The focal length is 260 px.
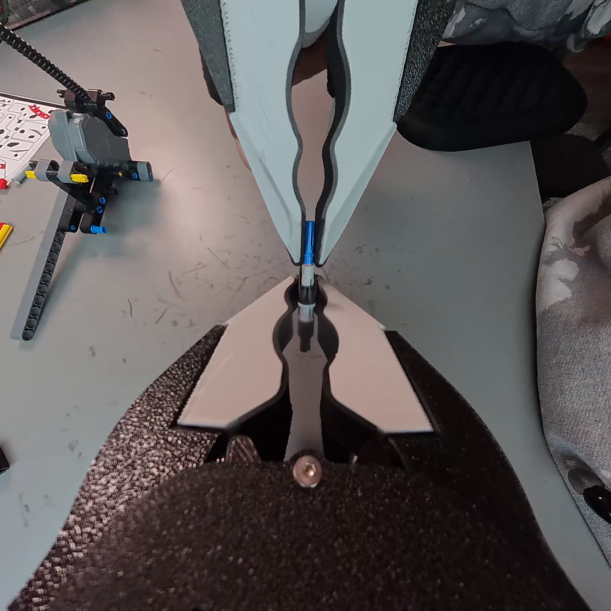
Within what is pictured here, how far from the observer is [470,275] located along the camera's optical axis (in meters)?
0.191

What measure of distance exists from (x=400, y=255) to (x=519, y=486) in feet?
0.545

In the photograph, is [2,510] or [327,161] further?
[2,510]

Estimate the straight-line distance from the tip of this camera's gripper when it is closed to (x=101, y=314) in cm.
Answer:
14.8

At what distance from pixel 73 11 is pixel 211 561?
564 mm

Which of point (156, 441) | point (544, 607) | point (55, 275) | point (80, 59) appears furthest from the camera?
point (80, 59)

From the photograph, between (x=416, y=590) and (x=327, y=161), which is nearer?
(x=416, y=590)

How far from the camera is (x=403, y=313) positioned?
181mm

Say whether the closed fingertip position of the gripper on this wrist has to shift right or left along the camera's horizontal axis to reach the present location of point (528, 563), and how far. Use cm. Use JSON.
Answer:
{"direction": "right", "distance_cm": 3.8}

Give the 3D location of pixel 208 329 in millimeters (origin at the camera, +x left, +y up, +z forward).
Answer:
(67, -16, 177)

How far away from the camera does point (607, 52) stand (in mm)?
1473

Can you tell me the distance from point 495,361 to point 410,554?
0.167m

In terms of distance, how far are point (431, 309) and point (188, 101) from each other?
306mm

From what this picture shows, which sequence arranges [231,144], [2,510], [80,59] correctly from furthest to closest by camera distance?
[80,59]
[231,144]
[2,510]

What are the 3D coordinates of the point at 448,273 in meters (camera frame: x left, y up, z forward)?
(-0.107, 0.024, 0.192)

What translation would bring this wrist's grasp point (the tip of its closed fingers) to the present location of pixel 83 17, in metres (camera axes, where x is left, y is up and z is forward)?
(0.272, 0.338, 0.161)

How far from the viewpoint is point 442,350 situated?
0.172m

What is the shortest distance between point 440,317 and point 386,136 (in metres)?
0.127

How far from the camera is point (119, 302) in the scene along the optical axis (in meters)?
0.184

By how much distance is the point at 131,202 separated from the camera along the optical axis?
8.49 inches

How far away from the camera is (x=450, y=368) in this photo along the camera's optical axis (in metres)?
0.168

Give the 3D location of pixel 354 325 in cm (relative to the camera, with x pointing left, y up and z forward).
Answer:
(-1.9, -0.8, 9.8)

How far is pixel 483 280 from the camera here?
190mm

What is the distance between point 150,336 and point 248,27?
0.169 m

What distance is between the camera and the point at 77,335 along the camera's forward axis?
17.5cm

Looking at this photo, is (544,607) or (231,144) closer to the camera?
(544,607)

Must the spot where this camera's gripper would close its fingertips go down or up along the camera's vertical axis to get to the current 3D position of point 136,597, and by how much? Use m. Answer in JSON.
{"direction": "down", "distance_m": 0.057}
